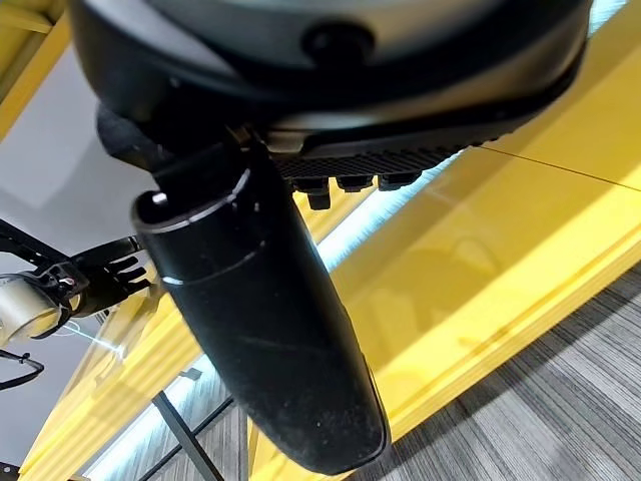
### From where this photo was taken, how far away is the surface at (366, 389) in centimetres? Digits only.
7

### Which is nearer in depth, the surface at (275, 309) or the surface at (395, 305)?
surface at (275, 309)

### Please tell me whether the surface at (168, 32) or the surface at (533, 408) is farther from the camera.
surface at (533, 408)

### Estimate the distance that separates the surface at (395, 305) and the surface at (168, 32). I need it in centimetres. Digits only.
59

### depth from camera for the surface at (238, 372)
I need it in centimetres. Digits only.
6

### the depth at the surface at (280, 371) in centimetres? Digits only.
6

